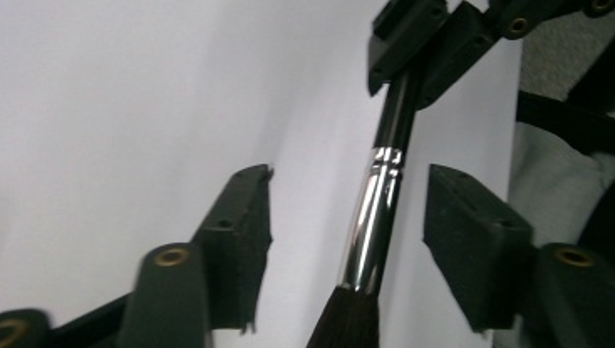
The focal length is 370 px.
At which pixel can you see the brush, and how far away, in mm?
[371, 223], 91 mm

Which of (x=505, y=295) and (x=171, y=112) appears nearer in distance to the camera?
(x=505, y=295)

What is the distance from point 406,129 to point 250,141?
11.9 cm

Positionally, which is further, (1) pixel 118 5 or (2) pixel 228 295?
(1) pixel 118 5

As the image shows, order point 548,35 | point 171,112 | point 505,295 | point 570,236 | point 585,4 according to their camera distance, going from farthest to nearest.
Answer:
1. point 548,35
2. point 570,236
3. point 171,112
4. point 585,4
5. point 505,295

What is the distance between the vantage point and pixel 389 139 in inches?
4.74

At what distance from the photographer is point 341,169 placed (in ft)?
0.707

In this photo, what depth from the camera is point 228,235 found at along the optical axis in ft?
0.238

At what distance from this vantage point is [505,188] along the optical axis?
21.3 centimetres

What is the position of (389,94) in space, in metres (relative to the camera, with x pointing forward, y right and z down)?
(0.131, 0.030, -0.029)

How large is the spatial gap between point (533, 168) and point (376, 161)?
1.062 feet

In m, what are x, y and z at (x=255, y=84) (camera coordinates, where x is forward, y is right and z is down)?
(0.232, -0.033, -0.057)

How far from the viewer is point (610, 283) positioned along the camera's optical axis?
60 millimetres

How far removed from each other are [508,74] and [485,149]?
5.8cm

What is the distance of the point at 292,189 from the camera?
0.212m

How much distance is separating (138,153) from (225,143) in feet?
0.172

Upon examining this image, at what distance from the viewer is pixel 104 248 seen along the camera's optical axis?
0.201 meters

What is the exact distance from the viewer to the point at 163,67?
236 millimetres
